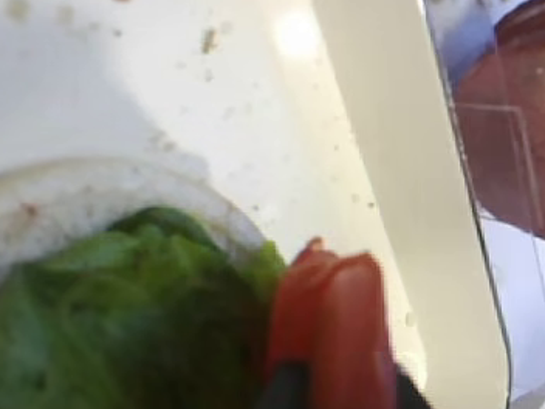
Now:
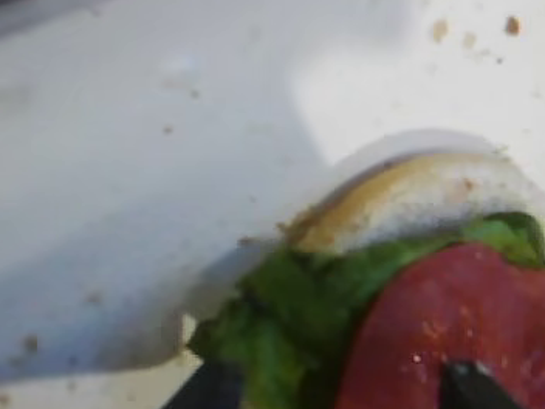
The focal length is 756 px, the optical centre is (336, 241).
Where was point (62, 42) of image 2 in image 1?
out of view
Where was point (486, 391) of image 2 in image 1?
on the gripper
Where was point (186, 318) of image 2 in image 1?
out of view
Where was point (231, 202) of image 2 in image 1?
out of view
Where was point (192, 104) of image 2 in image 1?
out of view
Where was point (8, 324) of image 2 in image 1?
out of view
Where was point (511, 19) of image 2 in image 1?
out of view
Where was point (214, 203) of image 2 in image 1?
out of view
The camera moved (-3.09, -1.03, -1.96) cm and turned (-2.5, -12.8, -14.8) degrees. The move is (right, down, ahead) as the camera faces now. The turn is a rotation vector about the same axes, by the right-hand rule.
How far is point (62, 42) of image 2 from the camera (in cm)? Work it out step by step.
Match in image 1: out of view, so can't triangulate
Estimated depth ≈ 11.0 cm
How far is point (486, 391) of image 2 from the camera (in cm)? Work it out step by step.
Match in image 1: it moves with the camera, so can't triangulate
Estimated depth ≈ 10.4 cm
